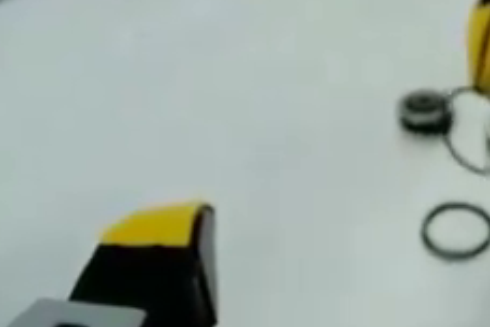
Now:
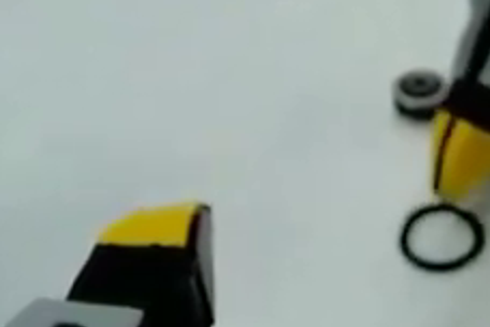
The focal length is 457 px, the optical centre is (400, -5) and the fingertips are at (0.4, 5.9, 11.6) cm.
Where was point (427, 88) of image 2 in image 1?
[433, 104]
